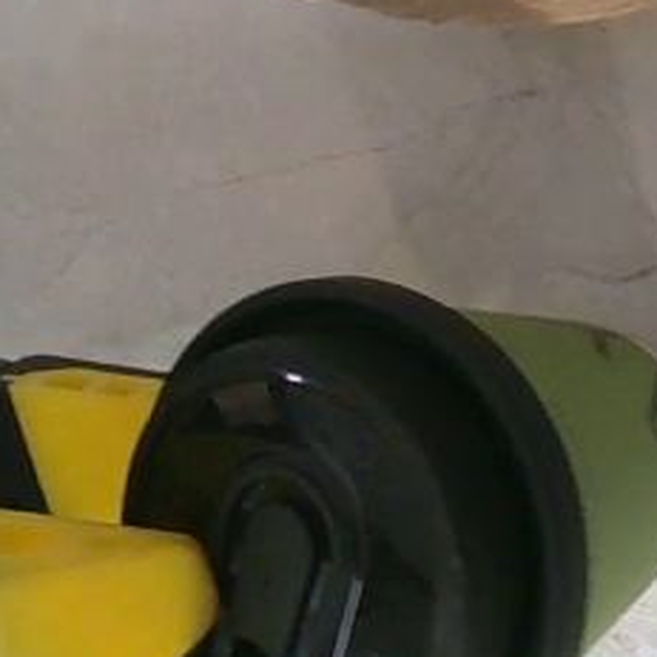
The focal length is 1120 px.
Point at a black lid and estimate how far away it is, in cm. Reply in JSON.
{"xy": [368, 470], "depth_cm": 16.1}
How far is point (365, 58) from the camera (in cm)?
30.8
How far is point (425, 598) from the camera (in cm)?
15.6
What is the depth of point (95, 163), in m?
0.359
